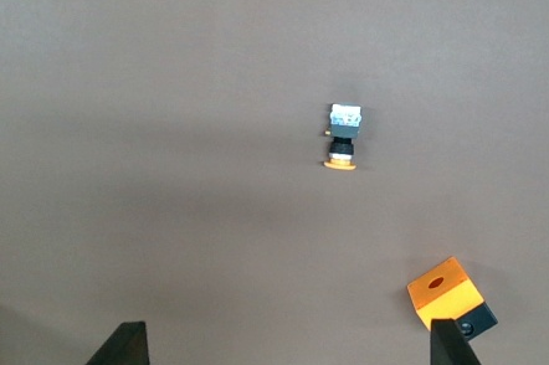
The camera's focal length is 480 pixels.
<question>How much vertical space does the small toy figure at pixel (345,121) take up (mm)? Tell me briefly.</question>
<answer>I'd say 28 mm.</answer>
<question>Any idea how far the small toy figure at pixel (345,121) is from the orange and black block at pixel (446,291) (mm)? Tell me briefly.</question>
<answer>I get 227 mm.</answer>
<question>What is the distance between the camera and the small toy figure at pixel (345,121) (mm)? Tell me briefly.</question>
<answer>569 mm or so.</answer>
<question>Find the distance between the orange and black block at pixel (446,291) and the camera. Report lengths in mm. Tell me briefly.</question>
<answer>I'd estimate 546 mm.</answer>
